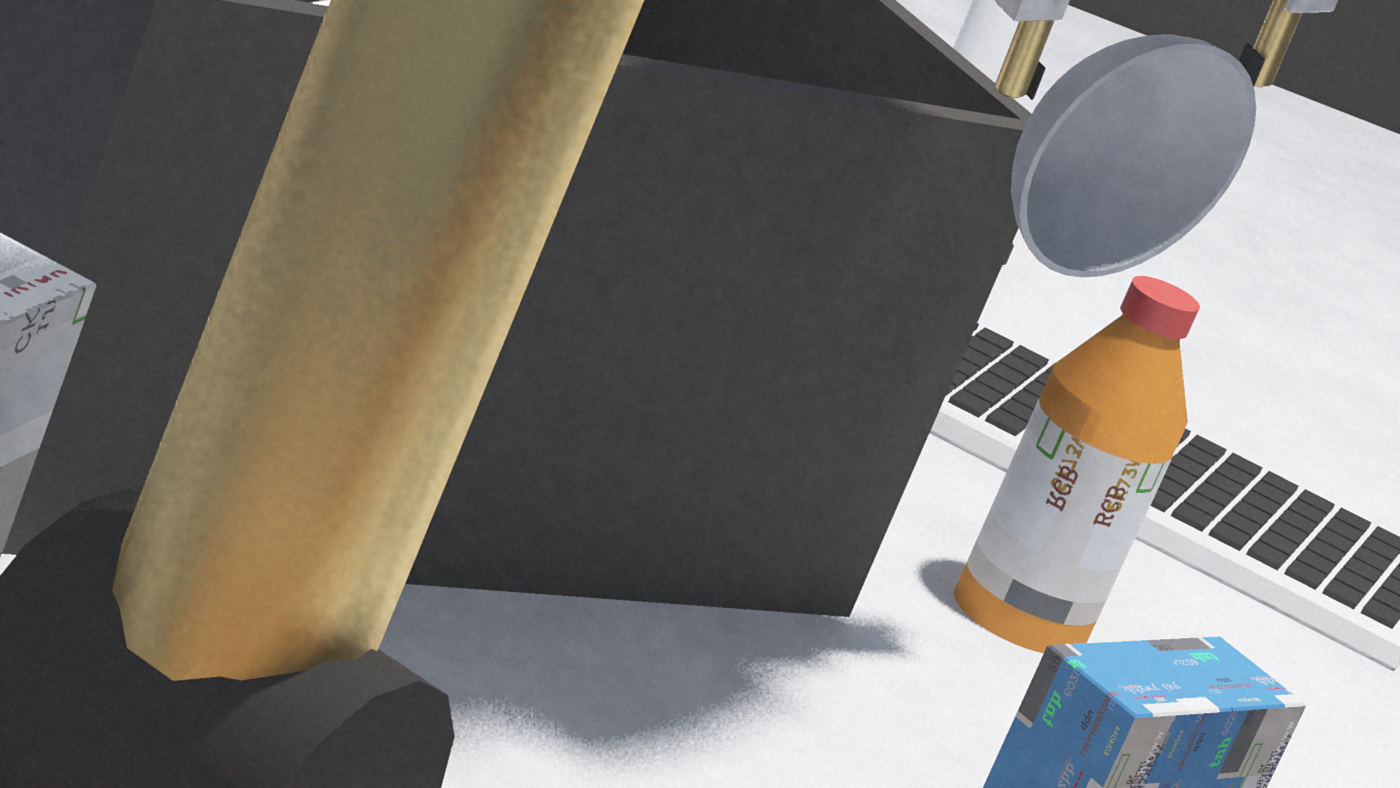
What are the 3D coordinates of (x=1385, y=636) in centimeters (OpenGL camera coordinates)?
(30.3, -10.7, -197.9)

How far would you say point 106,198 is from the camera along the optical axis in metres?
1.528

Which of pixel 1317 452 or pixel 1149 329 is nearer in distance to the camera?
pixel 1149 329

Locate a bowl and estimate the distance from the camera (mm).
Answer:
(1130, 152), 1722 mm

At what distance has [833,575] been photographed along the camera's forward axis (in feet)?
5.887

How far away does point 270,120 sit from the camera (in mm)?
1545

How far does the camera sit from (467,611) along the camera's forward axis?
5.519ft

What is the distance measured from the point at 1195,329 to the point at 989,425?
313mm

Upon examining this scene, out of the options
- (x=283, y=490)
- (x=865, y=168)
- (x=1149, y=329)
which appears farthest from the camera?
(x=1149, y=329)

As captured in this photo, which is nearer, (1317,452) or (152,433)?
(152,433)

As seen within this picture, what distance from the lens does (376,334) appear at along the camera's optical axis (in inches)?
48.26

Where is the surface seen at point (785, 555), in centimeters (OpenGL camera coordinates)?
(3.4, -6.4, -177.5)

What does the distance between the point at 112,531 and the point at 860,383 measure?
20.01 inches

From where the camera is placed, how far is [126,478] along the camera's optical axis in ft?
5.226

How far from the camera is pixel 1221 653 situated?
1406 millimetres

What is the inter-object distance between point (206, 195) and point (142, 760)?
0.335m

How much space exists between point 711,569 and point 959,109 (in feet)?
0.677

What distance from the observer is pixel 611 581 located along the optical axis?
5.694ft
